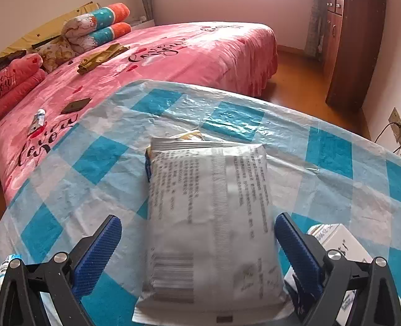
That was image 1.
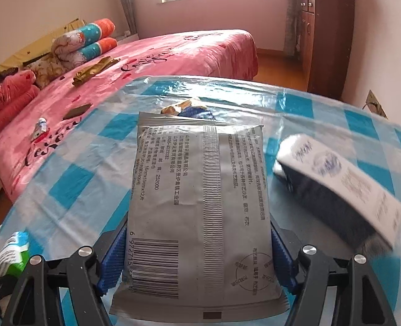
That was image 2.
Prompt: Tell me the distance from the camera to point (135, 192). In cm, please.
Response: 10.4 centimetres.

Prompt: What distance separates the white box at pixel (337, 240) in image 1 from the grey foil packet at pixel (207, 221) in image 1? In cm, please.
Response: 9.0 centimetres.

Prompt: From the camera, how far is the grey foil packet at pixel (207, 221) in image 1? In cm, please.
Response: 10.9 centimetres.

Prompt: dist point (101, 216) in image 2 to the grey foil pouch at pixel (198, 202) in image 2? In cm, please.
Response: 11.9 centimetres.

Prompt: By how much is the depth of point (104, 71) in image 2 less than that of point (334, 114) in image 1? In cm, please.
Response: 16.9 centimetres.

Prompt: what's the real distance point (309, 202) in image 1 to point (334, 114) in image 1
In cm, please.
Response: 134.0 centimetres.

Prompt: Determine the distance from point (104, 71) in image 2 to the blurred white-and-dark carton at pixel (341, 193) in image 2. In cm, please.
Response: 118.2 centimetres.

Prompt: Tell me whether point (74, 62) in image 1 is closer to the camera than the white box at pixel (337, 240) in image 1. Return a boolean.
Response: False

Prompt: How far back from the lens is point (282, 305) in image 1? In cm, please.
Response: 8.2 centimetres.

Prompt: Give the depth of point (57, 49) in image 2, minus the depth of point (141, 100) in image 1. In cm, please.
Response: 105.2 centimetres.

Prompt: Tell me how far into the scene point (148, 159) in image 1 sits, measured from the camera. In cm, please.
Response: 16.9 centimetres.

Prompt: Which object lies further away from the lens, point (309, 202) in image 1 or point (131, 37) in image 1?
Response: Point (131, 37) in image 1.

